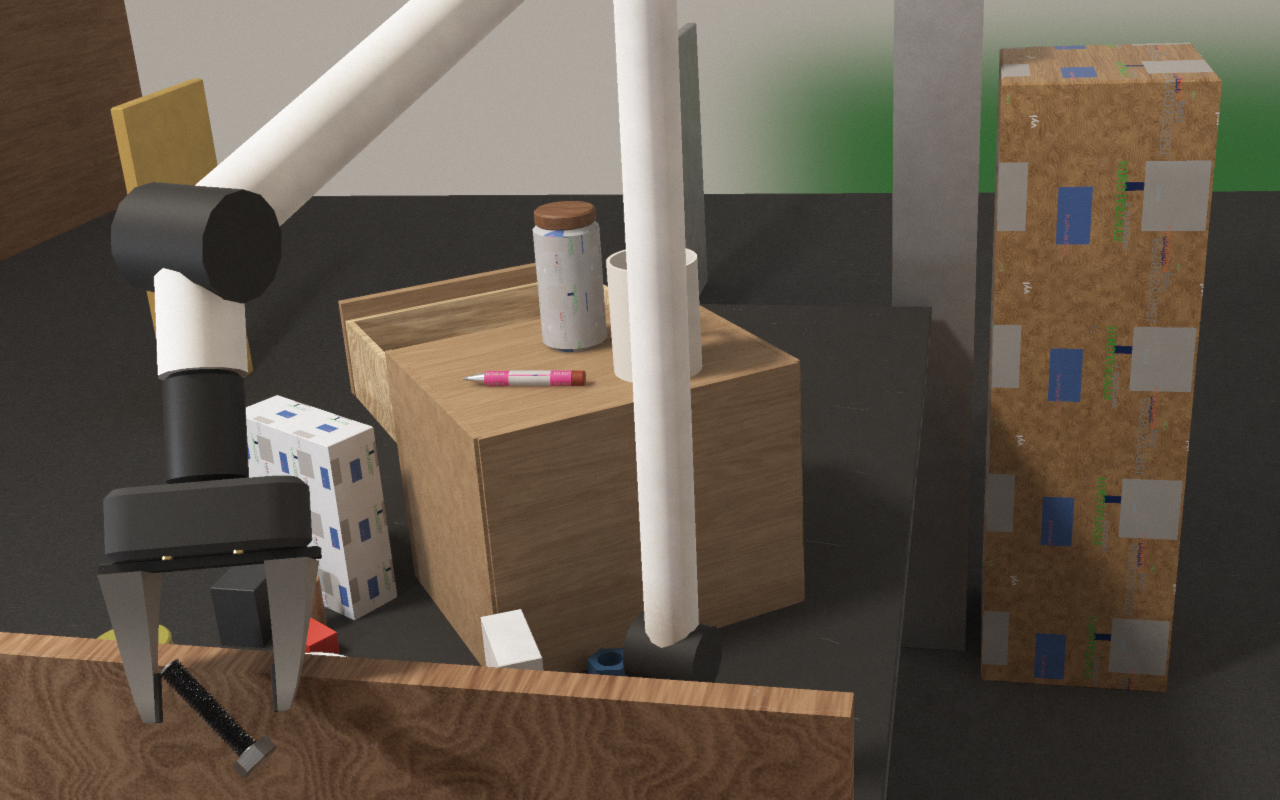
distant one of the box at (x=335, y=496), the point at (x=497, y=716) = box at (x=335, y=496)
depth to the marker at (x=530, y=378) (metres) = 1.37
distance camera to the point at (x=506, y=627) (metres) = 1.30
